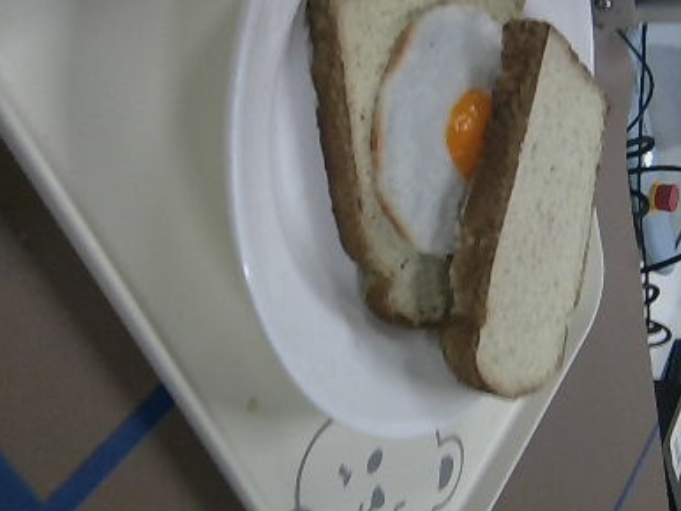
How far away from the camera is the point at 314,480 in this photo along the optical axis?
1.044ft

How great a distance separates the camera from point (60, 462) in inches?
9.37

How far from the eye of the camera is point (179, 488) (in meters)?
0.274

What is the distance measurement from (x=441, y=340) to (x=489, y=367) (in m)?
0.020

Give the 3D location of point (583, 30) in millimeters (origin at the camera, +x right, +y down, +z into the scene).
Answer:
(113, -105, 372)

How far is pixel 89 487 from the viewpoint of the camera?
247mm

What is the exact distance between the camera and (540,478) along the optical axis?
50.1cm

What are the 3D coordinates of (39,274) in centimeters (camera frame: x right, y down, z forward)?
(-8.0, 0.5, 22.3)

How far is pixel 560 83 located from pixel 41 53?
0.180m

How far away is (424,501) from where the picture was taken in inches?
15.19

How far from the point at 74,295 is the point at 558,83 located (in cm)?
18.1

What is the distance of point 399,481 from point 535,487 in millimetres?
166

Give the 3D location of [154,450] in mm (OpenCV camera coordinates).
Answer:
(-58, 60, 262)

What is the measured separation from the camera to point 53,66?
0.688ft

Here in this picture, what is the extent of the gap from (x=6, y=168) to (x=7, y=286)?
0.101 ft

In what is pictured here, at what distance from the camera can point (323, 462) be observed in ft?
1.047

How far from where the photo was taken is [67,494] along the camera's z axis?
24.2cm
